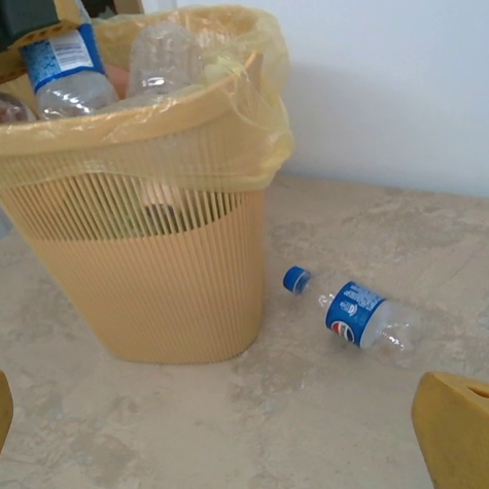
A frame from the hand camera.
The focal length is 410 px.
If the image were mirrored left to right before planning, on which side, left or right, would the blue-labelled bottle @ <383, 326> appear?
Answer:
left
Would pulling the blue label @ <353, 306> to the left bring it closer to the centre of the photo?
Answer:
yes
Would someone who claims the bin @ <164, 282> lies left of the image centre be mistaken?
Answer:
no
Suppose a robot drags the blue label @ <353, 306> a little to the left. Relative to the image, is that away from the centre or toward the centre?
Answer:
toward the centre
